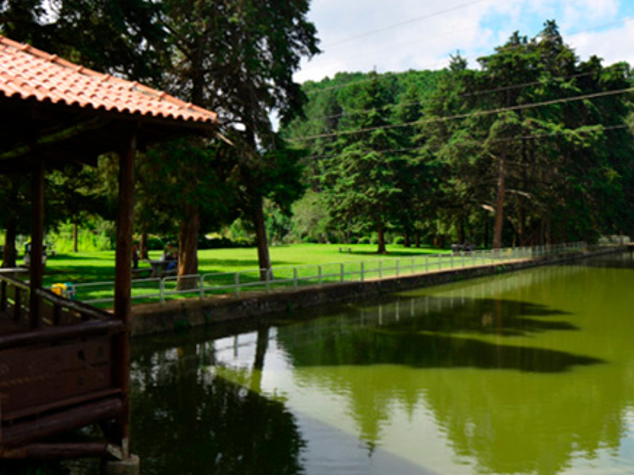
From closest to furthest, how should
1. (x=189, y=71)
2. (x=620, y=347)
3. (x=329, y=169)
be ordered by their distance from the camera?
(x=620, y=347)
(x=189, y=71)
(x=329, y=169)

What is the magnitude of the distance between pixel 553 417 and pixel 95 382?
7.87 metres

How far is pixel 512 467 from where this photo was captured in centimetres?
840

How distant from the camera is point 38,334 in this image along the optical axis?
5777mm

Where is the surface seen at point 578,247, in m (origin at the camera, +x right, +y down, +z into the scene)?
(24.89, 0.89, 58.08)

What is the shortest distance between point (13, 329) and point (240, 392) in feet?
14.7

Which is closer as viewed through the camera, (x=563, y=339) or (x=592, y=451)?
(x=592, y=451)

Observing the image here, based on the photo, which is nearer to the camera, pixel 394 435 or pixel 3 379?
pixel 3 379

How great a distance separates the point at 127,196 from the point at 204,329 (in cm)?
1125

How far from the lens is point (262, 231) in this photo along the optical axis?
25.0 metres

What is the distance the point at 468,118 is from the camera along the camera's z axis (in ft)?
163

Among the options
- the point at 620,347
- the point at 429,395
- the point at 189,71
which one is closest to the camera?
the point at 429,395

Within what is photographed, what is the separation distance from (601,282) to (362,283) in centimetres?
1526

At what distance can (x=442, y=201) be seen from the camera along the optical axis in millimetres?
55875

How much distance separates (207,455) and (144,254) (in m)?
27.1

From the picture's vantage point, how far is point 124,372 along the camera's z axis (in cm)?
660

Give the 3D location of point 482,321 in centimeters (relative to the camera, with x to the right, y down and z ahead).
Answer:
(554, 283, 2036)

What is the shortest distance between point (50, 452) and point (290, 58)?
815 inches

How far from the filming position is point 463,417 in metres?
10.4

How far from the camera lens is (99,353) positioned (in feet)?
21.0

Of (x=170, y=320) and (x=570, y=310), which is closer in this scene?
(x=170, y=320)

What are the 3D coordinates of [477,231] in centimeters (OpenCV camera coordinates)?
(1799, -73, 6725)

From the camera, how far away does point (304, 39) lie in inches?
1002
